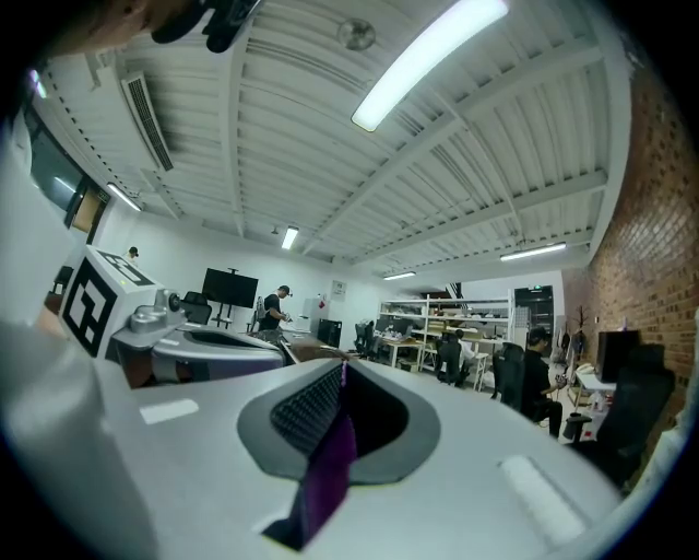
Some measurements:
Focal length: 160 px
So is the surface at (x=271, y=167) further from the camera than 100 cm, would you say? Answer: yes
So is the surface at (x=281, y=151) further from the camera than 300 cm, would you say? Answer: no
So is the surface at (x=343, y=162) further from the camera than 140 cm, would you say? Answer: yes
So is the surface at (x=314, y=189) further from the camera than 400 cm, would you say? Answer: no
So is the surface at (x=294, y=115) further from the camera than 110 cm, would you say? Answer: yes
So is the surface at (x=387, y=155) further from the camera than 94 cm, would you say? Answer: yes
